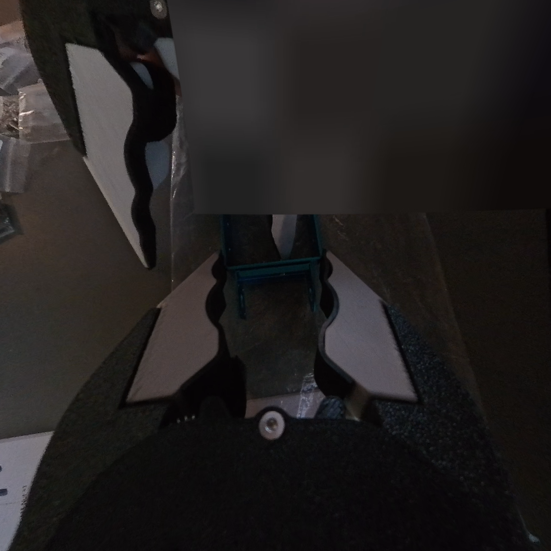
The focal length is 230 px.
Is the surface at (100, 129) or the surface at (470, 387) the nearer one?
the surface at (100, 129)
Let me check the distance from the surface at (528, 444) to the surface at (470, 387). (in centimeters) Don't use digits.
four centimetres
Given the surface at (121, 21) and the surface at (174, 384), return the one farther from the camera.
the surface at (121, 21)
